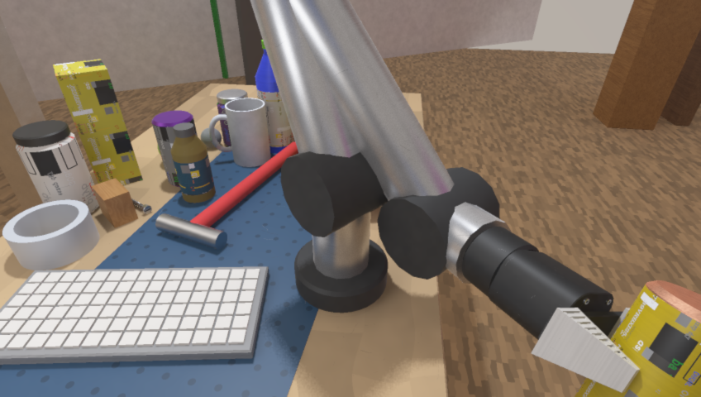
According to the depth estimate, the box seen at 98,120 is 644 millimetres from the camera.
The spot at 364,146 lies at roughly 397 millimetres from the camera.
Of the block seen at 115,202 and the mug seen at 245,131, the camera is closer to the block.
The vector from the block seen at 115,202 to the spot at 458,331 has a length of 1079 millimetres.
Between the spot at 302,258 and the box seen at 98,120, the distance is 428 millimetres.
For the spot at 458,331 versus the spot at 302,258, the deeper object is the spot at 458,331.
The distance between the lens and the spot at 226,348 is 416 millimetres.
